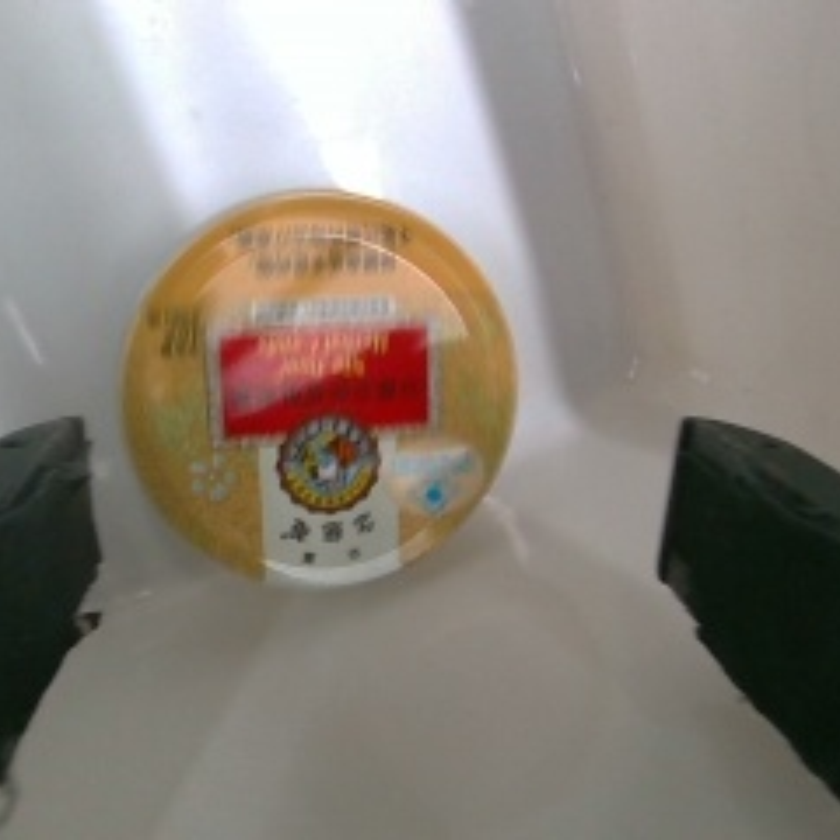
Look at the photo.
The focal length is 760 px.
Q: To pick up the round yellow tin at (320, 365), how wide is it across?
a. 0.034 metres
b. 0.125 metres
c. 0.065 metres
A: c
